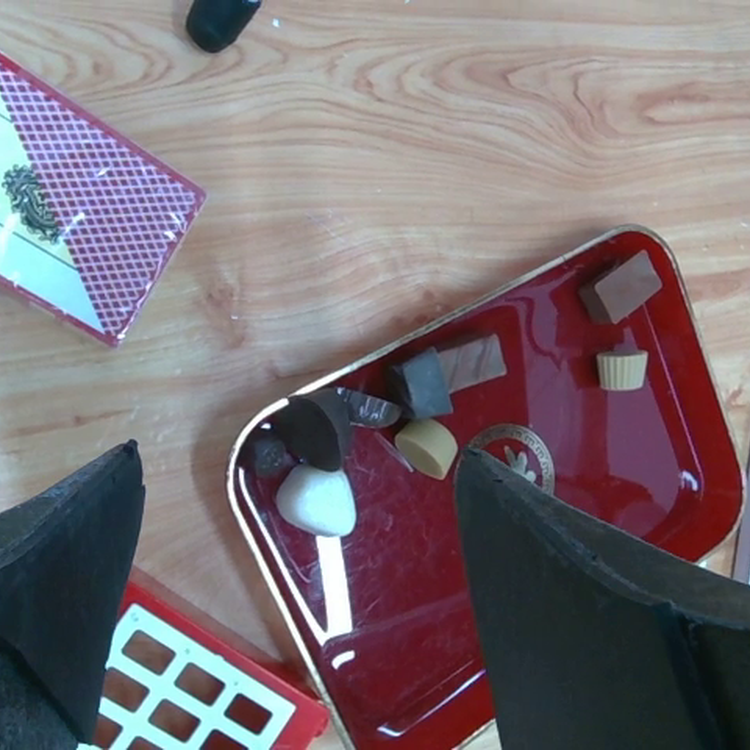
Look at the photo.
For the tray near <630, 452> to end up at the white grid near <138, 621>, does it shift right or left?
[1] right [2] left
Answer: [2] left
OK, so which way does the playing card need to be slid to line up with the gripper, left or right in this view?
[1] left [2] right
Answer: [2] right
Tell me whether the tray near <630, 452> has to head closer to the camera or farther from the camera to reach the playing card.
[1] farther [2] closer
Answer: [2] closer
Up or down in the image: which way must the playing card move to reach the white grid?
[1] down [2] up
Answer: [1] down
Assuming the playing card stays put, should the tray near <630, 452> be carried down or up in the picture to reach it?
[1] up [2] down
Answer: [1] up
